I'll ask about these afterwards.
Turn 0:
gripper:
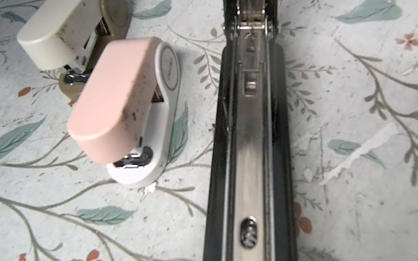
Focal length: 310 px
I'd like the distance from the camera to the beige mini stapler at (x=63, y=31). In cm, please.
15.8

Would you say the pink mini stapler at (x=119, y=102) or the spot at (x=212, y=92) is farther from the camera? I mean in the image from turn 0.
spot at (x=212, y=92)

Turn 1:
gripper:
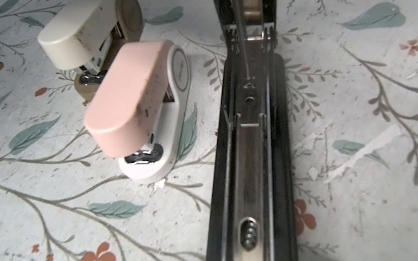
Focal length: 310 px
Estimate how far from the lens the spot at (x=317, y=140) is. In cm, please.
13.8

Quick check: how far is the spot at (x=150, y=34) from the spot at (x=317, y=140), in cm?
12.9

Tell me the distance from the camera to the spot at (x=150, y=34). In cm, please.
20.9

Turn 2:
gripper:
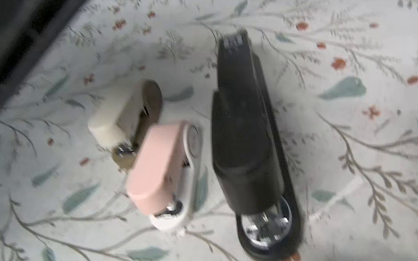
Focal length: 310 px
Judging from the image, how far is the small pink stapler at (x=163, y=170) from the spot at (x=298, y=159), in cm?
8.4

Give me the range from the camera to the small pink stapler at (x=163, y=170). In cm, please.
17.9

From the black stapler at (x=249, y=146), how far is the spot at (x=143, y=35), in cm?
24.8

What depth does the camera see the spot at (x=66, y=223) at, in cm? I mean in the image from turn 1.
15.9

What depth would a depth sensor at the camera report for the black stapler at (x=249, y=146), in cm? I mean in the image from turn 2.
12.8

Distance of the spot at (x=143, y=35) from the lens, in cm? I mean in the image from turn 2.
33.9

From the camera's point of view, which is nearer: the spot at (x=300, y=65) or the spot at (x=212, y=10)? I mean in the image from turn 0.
spot at (x=300, y=65)

